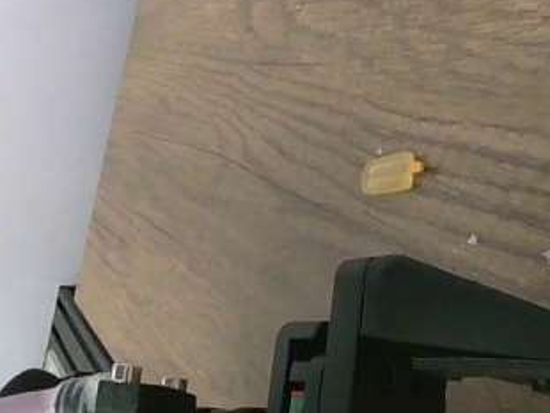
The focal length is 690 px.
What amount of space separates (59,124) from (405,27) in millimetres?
446

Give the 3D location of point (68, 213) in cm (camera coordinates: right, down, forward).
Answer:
(-20.9, 0.8, 69.1)

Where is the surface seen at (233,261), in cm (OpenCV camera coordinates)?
(-2.5, 3.2, 40.0)

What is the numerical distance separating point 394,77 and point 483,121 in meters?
0.06

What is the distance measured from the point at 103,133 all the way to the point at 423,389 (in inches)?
22.75

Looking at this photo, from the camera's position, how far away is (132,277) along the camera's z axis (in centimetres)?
53.4

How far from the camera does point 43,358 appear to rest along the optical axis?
0.72 meters

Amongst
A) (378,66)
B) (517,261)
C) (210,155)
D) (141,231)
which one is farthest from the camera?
(141,231)

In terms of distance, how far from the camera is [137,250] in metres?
0.53

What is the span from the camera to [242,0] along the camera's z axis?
0.44 metres

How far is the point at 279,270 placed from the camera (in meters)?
0.36

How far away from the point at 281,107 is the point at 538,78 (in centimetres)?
16.5

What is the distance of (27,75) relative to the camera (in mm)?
642

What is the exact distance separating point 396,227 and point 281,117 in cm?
11.9

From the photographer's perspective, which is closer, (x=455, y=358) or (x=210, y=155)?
(x=455, y=358)

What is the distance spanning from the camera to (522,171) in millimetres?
240

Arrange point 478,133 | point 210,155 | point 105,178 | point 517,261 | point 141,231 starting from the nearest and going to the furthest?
point 517,261, point 478,133, point 210,155, point 141,231, point 105,178

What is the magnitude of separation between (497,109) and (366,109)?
0.07 metres

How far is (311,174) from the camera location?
1.139 ft

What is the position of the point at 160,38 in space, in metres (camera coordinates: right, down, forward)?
(-0.091, -0.131, 0.558)

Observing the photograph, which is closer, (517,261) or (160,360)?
(517,261)

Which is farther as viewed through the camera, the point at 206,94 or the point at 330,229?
the point at 206,94

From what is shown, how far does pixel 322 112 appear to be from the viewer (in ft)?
1.14
